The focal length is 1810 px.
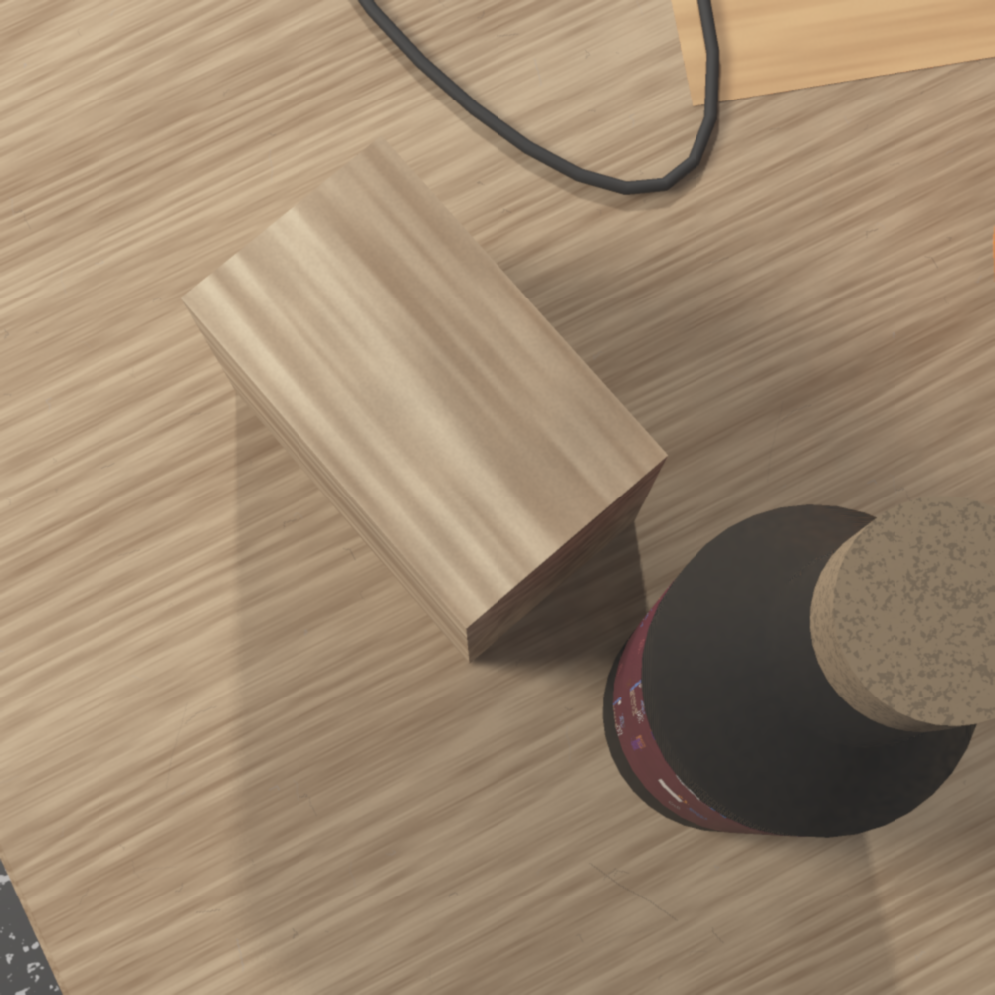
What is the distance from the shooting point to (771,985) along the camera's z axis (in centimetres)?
45.0

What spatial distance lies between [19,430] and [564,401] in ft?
0.539

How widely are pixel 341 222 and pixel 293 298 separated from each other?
2.0cm

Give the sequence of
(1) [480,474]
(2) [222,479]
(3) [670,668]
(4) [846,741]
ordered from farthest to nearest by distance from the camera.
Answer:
(2) [222,479] → (1) [480,474] → (3) [670,668] → (4) [846,741]

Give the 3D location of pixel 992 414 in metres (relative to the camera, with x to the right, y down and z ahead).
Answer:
(0.130, -0.022, 0.476)

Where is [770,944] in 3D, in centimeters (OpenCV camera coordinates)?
(6.8, 11.2, 45.2)

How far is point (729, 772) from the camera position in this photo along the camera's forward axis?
1.022ft

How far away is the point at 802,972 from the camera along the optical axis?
17.75 inches

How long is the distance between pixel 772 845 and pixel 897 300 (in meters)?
0.147

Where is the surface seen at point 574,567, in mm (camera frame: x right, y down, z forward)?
(19, 18, 454)

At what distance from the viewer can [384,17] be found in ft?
1.608

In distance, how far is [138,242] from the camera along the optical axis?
1.583ft

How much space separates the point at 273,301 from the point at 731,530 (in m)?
0.120

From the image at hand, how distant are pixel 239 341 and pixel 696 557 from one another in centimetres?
11.8

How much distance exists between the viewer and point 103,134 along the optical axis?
1.600 feet

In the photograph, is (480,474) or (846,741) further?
(480,474)

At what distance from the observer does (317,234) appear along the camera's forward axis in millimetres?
393

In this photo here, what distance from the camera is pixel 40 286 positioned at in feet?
1.576

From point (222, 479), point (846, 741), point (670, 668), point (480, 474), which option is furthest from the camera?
point (222, 479)

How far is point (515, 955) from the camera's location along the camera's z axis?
0.451 m

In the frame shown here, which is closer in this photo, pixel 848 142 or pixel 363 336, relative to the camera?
pixel 363 336
